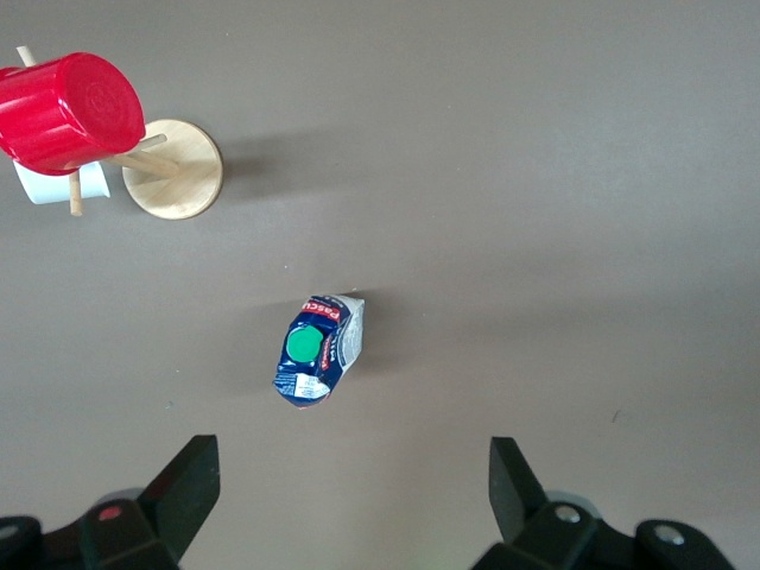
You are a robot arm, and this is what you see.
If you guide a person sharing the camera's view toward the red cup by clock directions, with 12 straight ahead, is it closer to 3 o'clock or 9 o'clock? 9 o'clock
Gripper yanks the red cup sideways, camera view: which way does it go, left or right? right
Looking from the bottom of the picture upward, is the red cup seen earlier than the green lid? no
